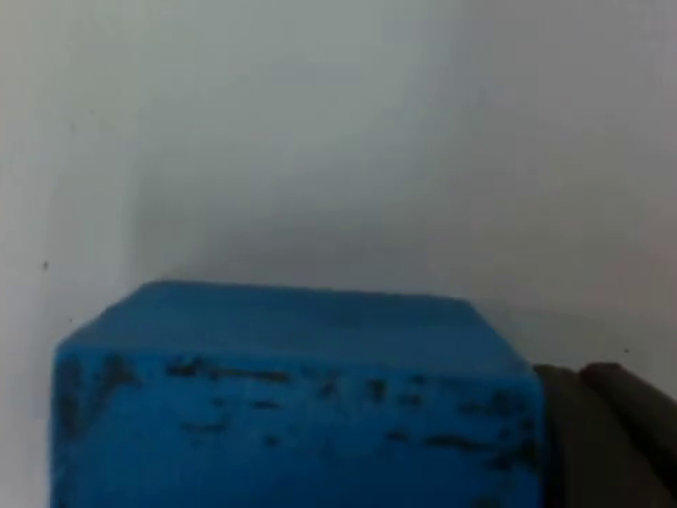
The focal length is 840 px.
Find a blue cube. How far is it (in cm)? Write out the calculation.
Pixel: (292, 396)
Edges: (52, 394), (541, 394)
Size in the image = 541 − 52 = 489 px
Actual size ≈ 4.8 cm
Distance = focal length × actual size ÷ size in the image = 840 × 4.8 ÷ 489 = 8.2 cm
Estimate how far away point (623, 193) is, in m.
0.127
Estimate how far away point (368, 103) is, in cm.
13.0
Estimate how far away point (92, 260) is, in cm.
13.6
